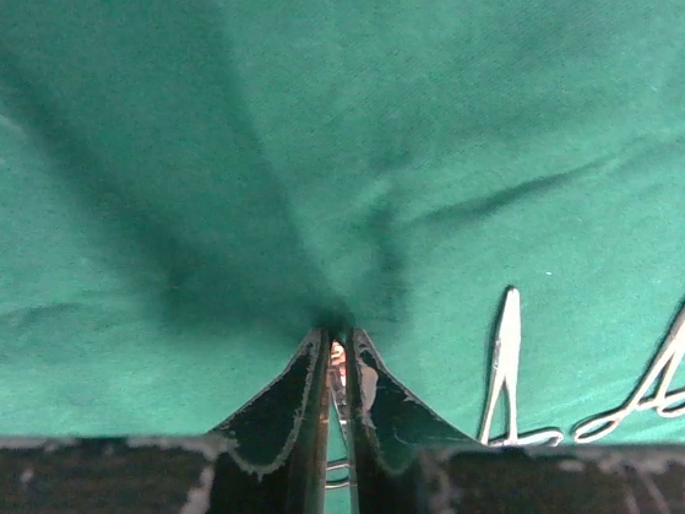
Operator: Is the spot at x=14, y=37 in front of the spot at x=424, y=367, as seen from the camera? Write 1 for yes and 0 for no.
Robot: 1
Operator: I'd like the distance from the camera to the spot at x=423, y=363. Answer in millimeters.
Robot: I'd say 174 mm.
Operator: how far away is the spot at x=99, y=342 from the camera in this shot
Answer in millimeters.
Robot: Depth: 130 mm.
